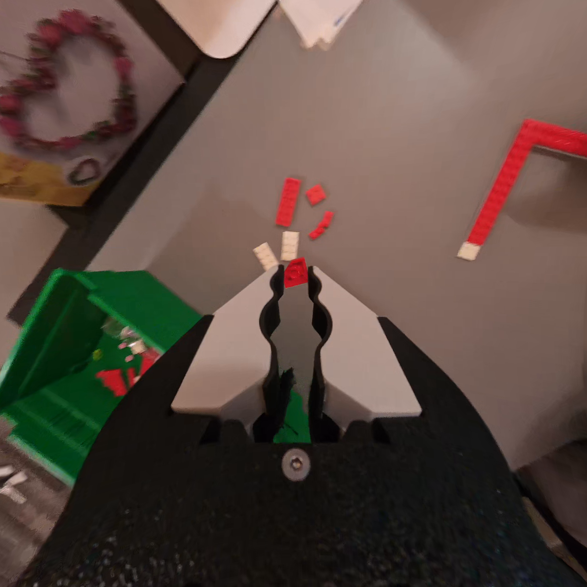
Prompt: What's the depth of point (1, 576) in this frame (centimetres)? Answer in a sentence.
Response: From the lens, point (1, 576) is about 199.8 cm away.

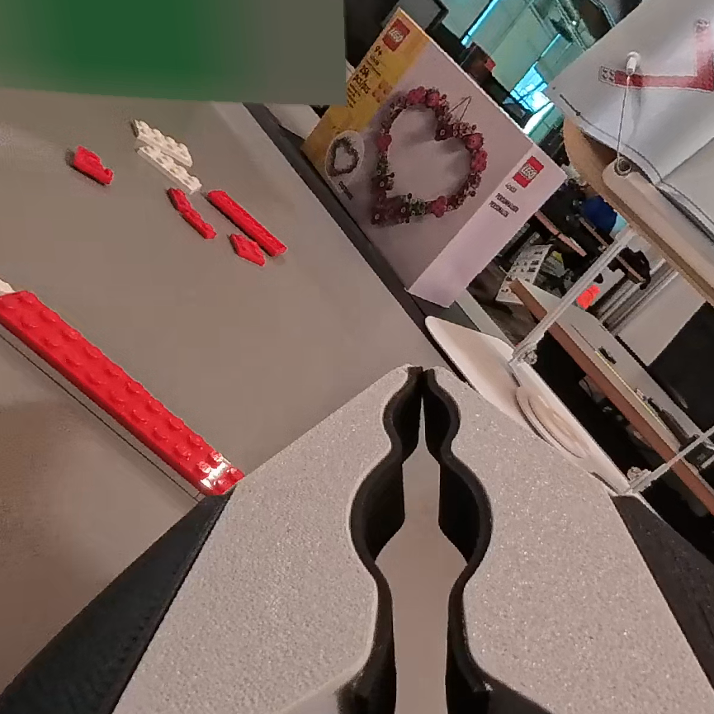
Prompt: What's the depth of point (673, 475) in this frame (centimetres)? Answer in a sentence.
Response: From the lens, point (673, 475) is about 164.2 cm away.

